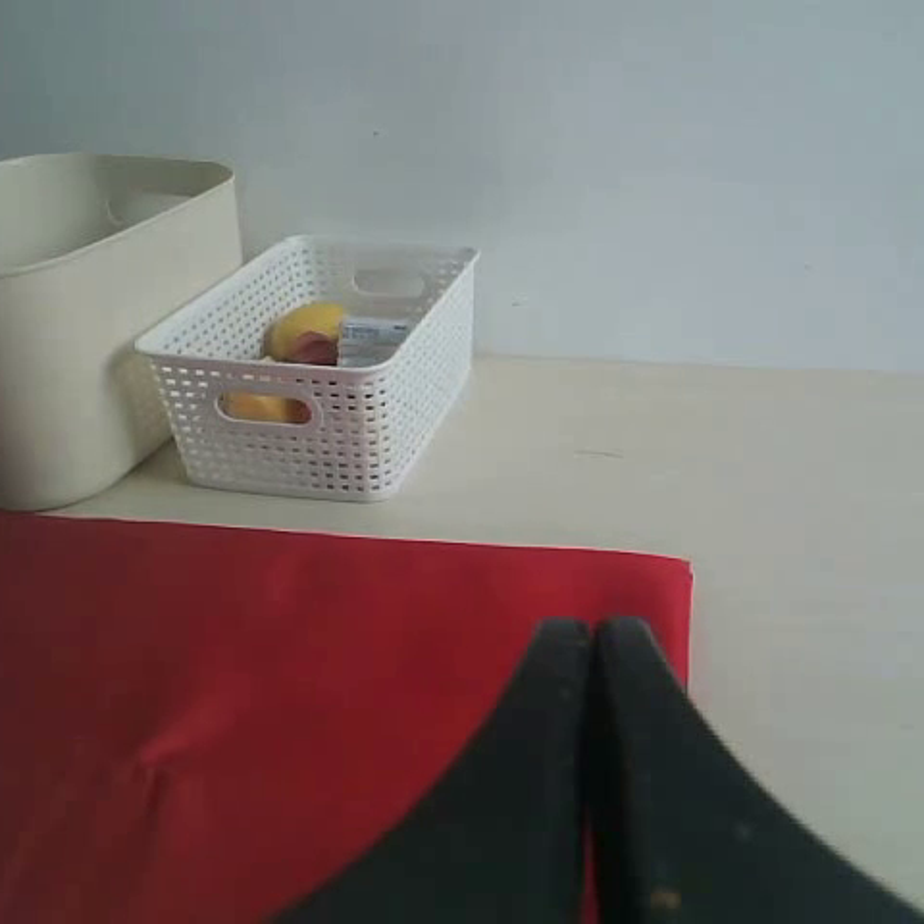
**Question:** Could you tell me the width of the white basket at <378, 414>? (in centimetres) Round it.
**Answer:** 21 centimetres

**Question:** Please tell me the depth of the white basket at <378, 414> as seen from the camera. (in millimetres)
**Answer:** 518 millimetres

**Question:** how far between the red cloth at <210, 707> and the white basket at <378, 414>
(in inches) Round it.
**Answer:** 7 inches

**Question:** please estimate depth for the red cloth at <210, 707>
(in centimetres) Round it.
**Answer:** 40 centimetres

